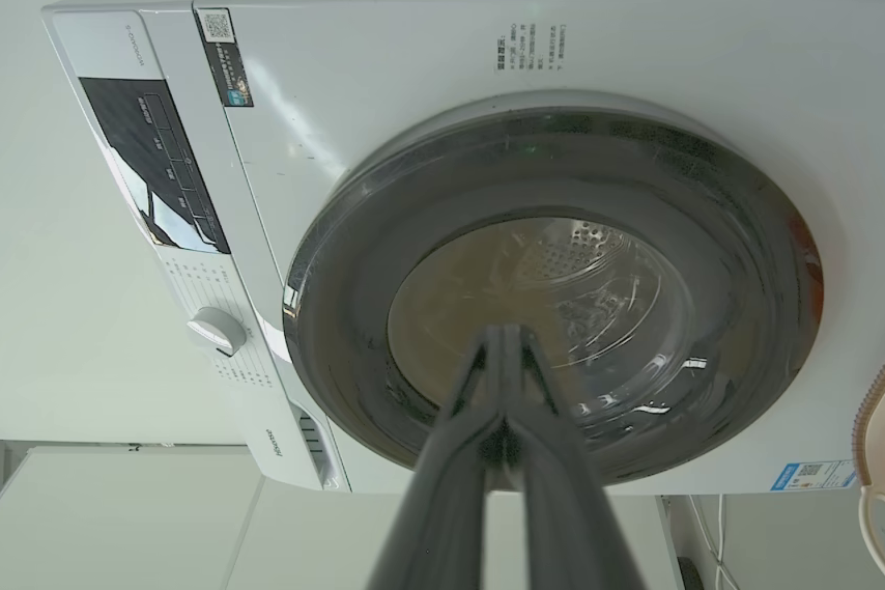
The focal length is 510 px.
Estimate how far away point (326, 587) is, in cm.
124.4
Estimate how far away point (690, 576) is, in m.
1.381
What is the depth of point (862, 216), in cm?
43.7
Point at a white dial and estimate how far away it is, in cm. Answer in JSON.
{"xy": [217, 333], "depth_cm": 53.2}
